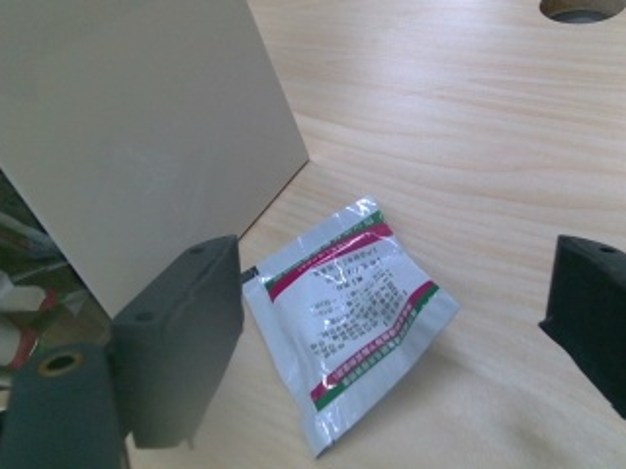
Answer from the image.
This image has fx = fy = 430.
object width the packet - 7.0 centimeters
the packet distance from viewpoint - 17.0 centimeters
